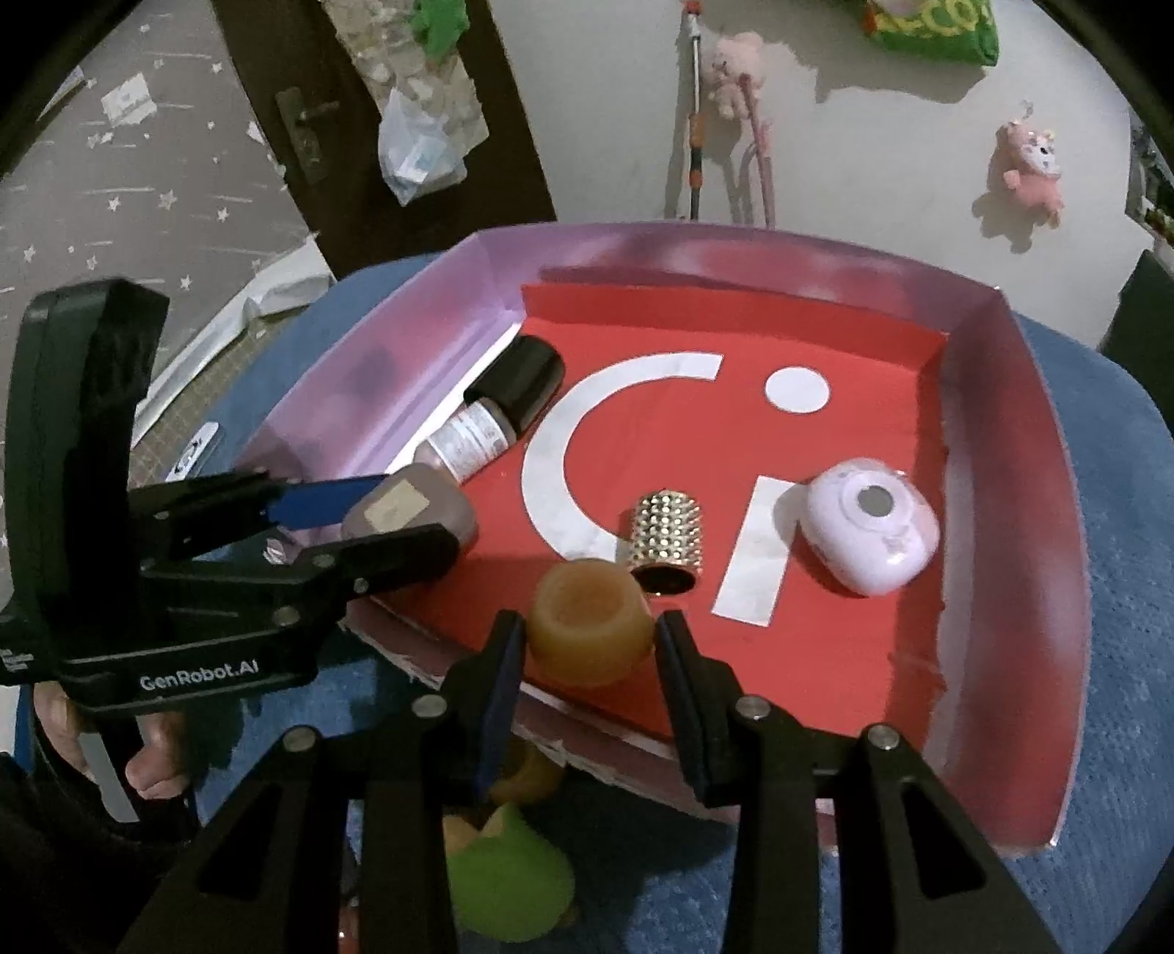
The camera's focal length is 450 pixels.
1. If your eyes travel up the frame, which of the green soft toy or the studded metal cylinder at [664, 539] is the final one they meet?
the studded metal cylinder
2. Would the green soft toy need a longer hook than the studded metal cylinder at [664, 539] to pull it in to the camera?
no
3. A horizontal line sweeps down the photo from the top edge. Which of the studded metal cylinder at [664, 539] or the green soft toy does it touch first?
the studded metal cylinder
